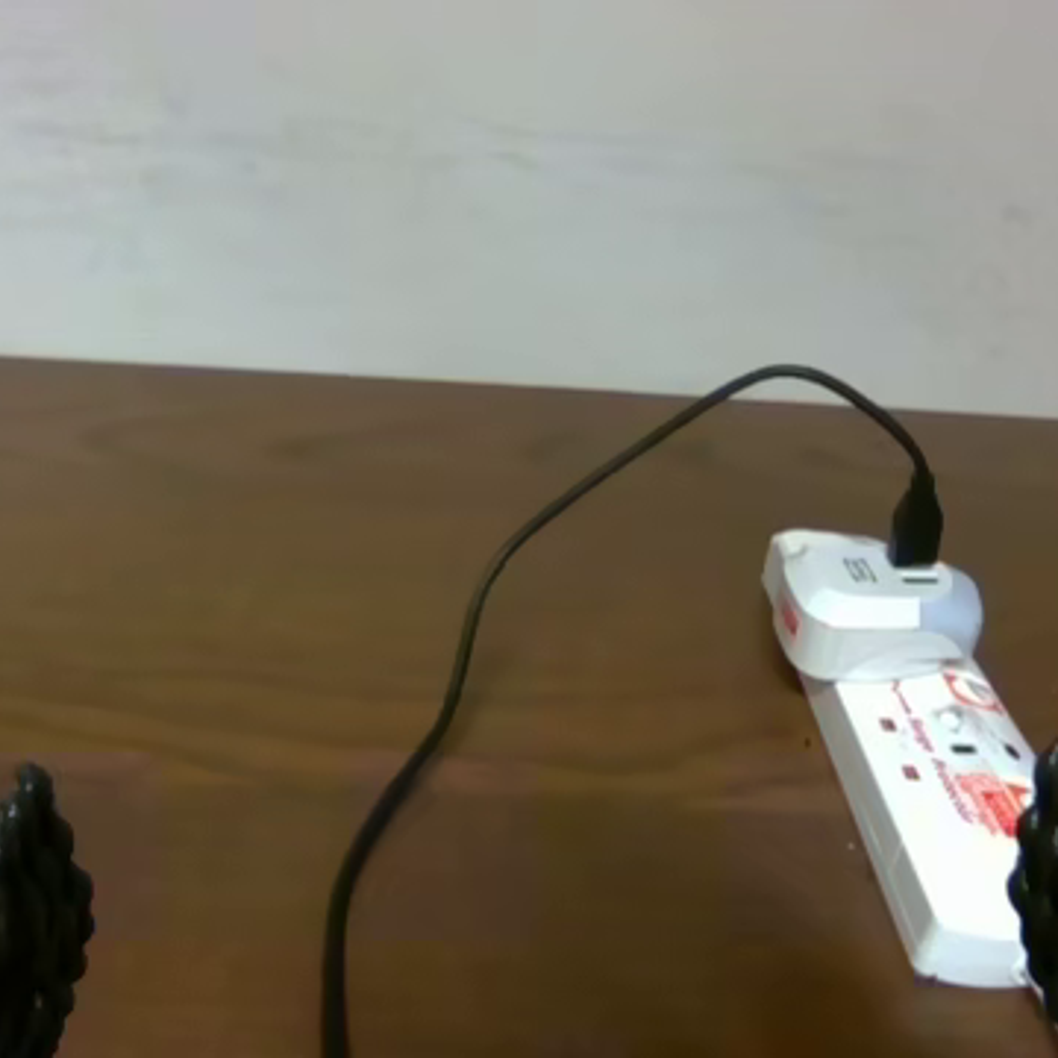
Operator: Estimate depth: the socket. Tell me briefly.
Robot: That's 0.301 m.
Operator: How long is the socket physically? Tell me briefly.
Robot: It's about 0.154 m long.
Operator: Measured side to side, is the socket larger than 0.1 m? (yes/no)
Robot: no
